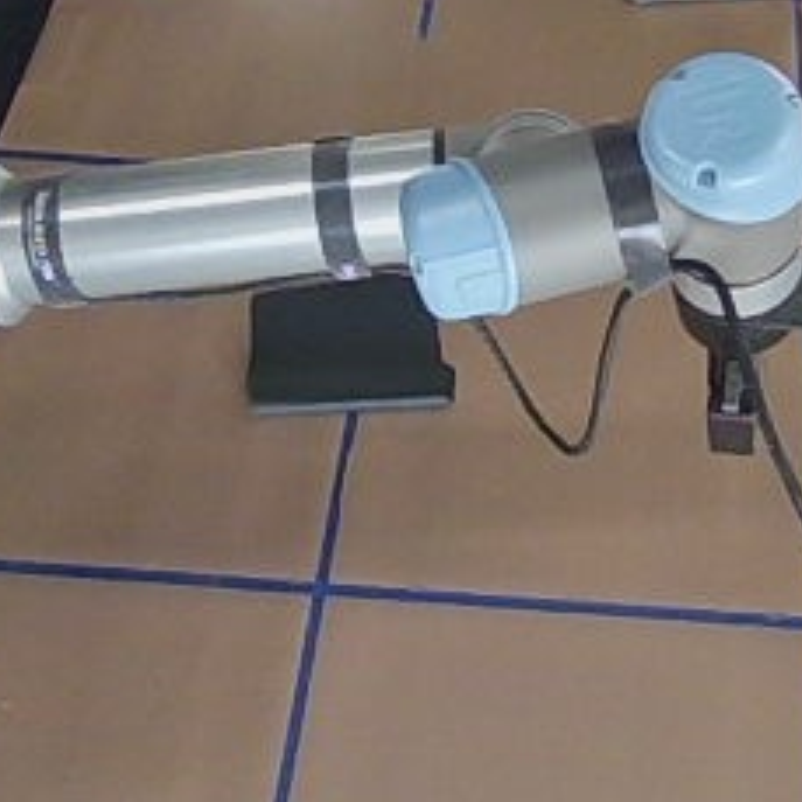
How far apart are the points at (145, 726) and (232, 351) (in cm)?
32.1
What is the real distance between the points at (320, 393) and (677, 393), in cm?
30.7
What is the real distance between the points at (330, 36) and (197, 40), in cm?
14.0
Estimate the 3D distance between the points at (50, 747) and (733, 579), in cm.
52.9
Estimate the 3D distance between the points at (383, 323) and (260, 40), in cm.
37.8
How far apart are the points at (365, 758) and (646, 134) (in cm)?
58.8
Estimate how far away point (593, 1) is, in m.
1.40
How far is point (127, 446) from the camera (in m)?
1.09
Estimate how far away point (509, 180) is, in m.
0.60
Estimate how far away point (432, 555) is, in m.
1.04
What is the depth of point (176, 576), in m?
1.03
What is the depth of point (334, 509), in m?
1.06
